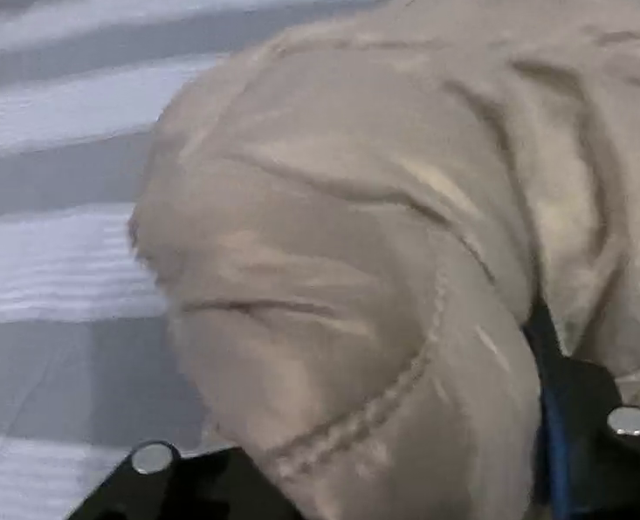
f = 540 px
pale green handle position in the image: not in the image
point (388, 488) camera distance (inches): 3.0
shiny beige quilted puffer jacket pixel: (554, 164)
